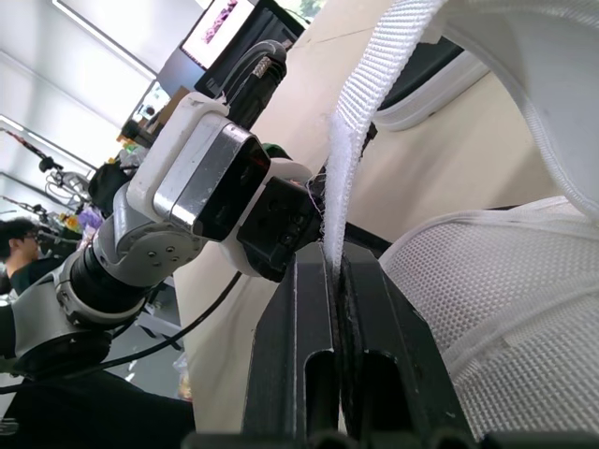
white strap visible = 1
